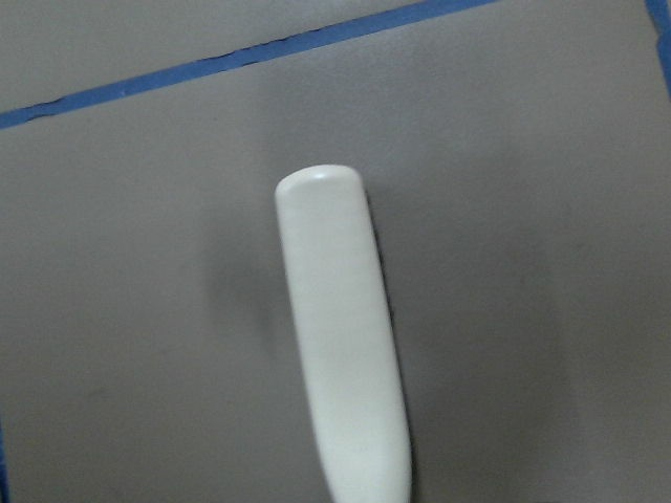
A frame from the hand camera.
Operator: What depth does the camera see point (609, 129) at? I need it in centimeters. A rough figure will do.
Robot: 24 centimeters
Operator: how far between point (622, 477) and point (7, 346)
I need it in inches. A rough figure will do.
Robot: 14 inches
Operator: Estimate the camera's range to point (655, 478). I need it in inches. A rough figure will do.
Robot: 9 inches
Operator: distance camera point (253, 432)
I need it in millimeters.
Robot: 264 millimeters
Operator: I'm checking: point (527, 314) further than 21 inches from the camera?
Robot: nope
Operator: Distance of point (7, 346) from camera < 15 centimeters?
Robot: nope
